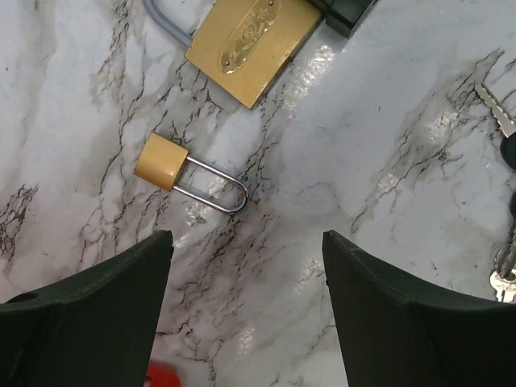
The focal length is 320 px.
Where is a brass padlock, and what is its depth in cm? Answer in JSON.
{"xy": [162, 160], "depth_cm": 19.4}
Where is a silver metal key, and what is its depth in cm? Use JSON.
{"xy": [502, 116], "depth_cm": 18.5}
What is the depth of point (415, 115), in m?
0.191
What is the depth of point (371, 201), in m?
0.201
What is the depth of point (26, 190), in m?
0.219
